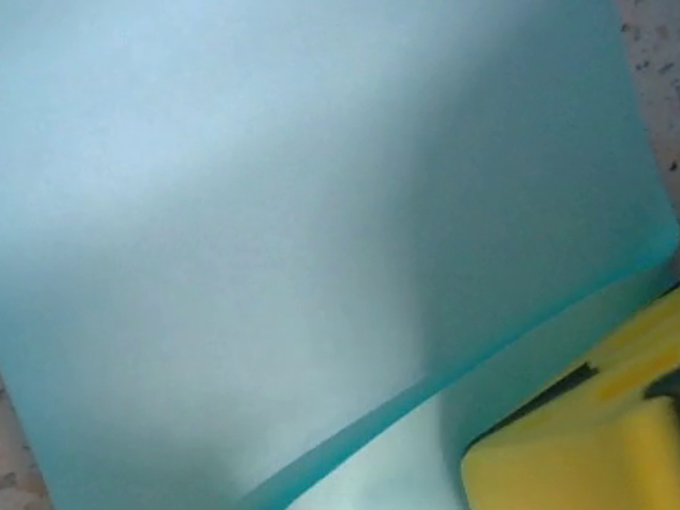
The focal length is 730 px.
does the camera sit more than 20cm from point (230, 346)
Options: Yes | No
No
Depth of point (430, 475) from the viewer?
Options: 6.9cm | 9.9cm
9.9cm
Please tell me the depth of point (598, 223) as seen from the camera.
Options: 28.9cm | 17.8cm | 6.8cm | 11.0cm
11.0cm
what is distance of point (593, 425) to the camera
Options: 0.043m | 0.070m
0.070m
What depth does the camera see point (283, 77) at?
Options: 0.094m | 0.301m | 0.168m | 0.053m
0.094m
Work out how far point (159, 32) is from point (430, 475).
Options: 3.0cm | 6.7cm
6.7cm
